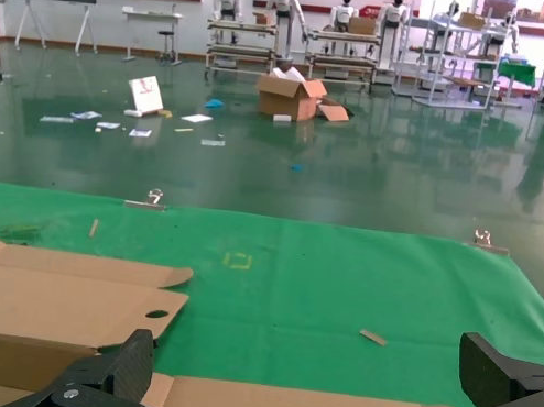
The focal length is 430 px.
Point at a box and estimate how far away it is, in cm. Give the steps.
Pixel: (282, 97)
Edges: (259, 95), (316, 101)
Size in the image = sqrt((316 - 259)^2 + (101 - 95)^2) = 57 px
Actual size ≈ 57.3 cm
Depth = focal length * actual size / size in the image = 430 * 57.3 / 57 = 432.3 cm
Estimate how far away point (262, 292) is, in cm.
56.5
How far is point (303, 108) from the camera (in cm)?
427.4
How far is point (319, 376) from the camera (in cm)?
43.8
